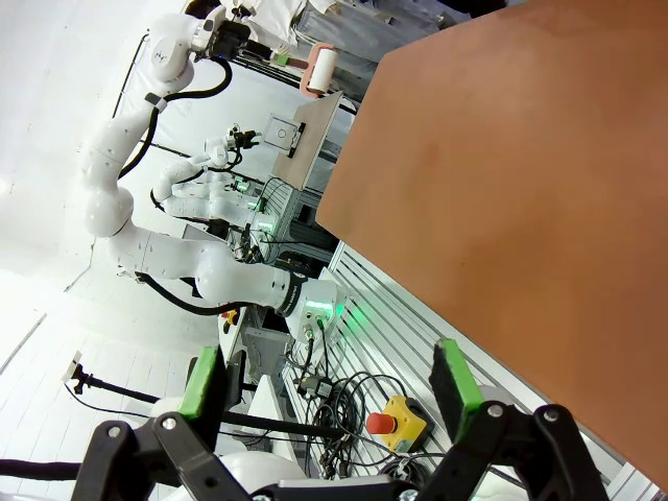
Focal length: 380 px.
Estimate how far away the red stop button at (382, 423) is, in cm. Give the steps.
Actual span ≈ 5.1 cm
Edges: (366, 423), (397, 423)
Span in the image = 397 − 366 = 31 px
Distance from the camera = focal length × actual span / span in the image = 380 × 5.1 / 31 = 62.5 cm
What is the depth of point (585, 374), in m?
0.32
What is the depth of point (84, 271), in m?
3.44
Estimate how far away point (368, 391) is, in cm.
77.6
